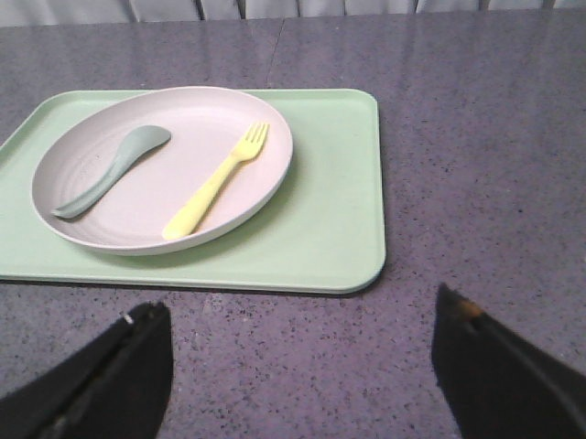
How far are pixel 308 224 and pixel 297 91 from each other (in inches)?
7.82

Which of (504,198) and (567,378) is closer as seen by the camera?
(567,378)

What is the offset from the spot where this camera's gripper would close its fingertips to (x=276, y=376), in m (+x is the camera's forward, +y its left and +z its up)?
(0.160, 0.011, -0.070)

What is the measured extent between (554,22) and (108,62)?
59.9 centimetres

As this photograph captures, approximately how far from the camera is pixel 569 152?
406mm

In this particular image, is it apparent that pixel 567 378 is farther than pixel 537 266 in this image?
No

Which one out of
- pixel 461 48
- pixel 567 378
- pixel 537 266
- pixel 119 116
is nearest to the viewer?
pixel 567 378

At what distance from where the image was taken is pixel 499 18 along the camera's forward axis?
62.4cm

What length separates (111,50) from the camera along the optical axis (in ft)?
2.121

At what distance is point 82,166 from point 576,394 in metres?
0.439

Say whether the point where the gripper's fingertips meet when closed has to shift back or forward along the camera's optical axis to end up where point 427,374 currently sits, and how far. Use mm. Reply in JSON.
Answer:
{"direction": "forward", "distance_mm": 154}

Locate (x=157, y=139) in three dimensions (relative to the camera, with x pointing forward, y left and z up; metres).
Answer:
(0.446, 0.131, 0.069)

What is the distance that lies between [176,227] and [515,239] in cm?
26.0

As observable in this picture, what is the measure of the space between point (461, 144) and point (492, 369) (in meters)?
0.373

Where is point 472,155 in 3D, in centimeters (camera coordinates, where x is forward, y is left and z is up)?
(41.4, -16.6, 4.8)

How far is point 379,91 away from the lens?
510 millimetres

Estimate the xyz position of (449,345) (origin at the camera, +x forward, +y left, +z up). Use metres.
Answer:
(0.104, -0.036, -0.031)

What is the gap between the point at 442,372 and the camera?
0.109 metres

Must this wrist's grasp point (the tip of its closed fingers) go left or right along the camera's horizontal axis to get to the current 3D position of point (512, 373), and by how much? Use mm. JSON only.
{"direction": "right", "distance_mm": 35}

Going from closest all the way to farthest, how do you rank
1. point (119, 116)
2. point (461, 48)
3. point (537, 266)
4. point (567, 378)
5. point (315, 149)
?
point (567, 378) < point (537, 266) < point (315, 149) < point (119, 116) < point (461, 48)

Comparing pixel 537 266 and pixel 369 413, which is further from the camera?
pixel 537 266

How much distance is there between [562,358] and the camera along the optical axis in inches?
10.67

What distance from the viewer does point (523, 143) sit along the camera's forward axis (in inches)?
16.57

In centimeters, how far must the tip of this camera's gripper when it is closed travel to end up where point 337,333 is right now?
18.7

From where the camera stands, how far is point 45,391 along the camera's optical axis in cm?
7.5

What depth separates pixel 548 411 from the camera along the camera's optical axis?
66mm

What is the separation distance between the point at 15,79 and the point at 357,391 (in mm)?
596
